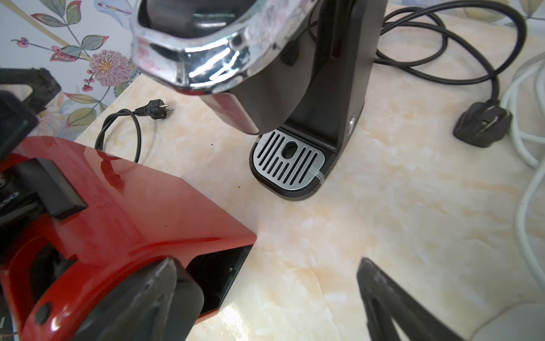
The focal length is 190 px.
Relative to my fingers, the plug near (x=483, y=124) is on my right.
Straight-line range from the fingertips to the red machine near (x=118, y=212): 0.111 metres.
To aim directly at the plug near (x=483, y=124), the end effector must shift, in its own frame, up.
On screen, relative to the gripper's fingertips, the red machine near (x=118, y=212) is higher.
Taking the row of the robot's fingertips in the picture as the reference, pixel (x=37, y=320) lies below it.
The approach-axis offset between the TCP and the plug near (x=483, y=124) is 0.155 metres.
